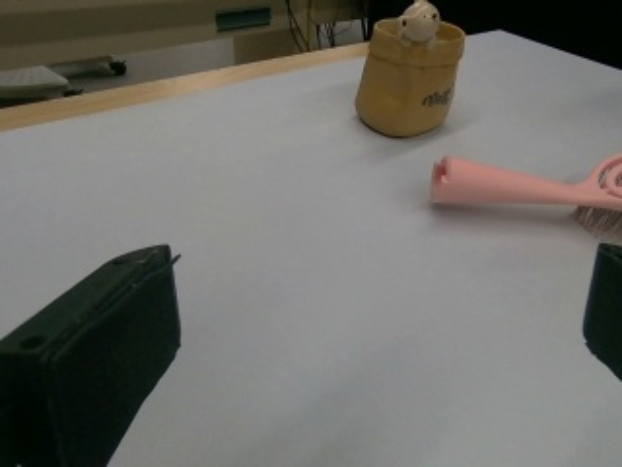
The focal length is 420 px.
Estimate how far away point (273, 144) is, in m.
0.334
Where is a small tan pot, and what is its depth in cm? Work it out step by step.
Pixel: (411, 78)
Edges: (367, 58), (456, 80)
Size in the image = sqrt((456 - 367)^2 + (80 - 58)^2) = 92 px
Actual size ≈ 7.5 cm
Depth = focal length * actual size / size in the image = 420 * 7.5 / 92 = 34.2 cm
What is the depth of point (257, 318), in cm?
20.4
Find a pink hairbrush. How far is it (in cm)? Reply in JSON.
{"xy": [605, 185], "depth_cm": 27.5}
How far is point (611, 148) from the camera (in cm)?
37.2
